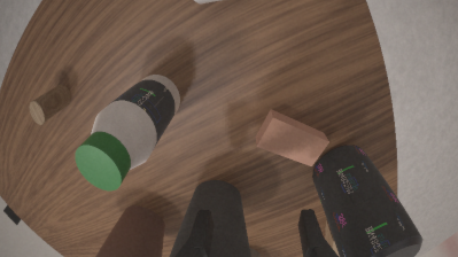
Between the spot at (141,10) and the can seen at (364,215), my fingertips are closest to the can seen at (364,215).
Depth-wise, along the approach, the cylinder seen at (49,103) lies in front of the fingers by 0.03 m.
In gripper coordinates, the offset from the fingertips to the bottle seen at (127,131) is 0.07 m left, 0.07 m up and 0.01 m back.
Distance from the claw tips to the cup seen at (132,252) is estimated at 0.15 m.
